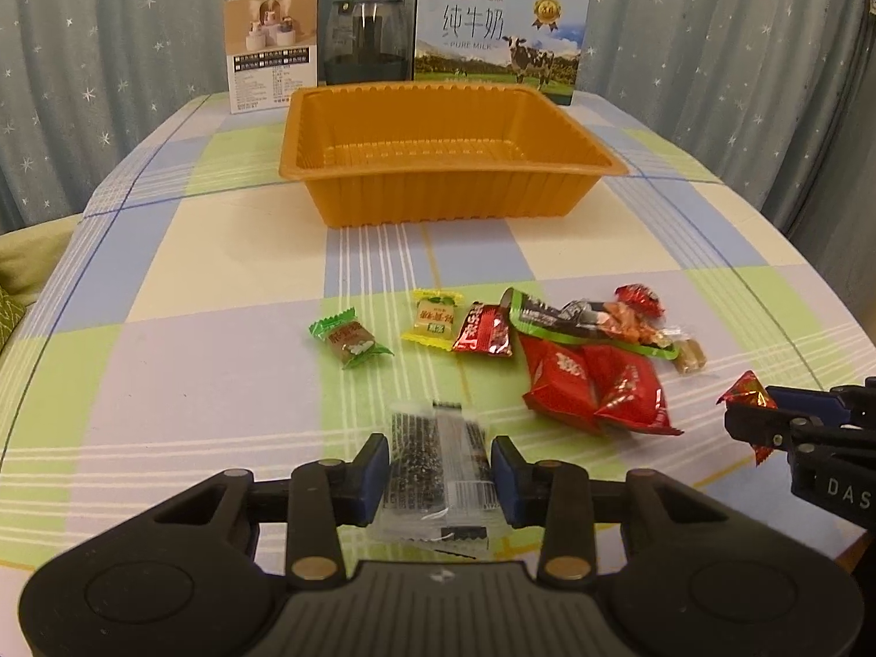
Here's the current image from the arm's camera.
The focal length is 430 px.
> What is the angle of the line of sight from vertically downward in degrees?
44
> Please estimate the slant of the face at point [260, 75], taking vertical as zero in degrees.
2
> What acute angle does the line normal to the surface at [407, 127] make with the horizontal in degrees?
9
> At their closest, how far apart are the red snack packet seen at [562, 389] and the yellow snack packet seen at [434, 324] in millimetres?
38
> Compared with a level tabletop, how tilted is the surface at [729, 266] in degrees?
0
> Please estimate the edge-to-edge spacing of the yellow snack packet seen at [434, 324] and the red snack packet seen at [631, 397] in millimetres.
72
